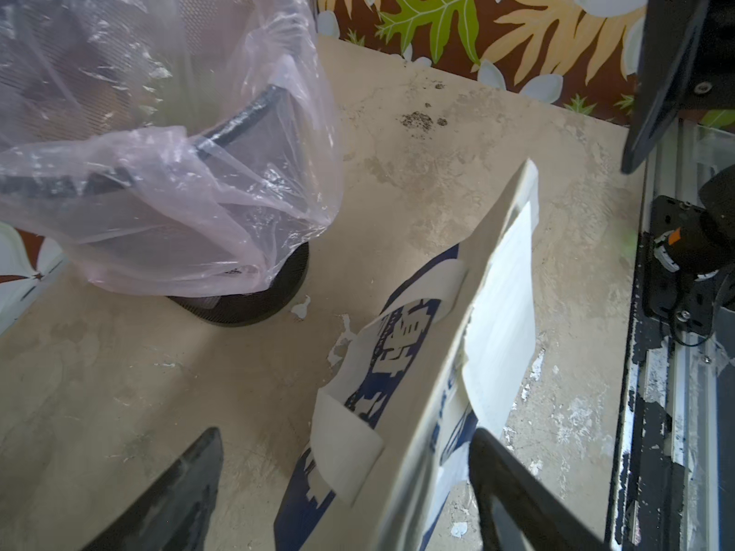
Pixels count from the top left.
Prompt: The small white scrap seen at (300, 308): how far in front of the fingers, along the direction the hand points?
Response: roughly 27.8 centimeters

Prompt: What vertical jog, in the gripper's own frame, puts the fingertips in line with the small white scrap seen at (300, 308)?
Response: down by 13.4 centimeters

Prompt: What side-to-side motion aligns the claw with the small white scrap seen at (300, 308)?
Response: left by 5.9 centimeters

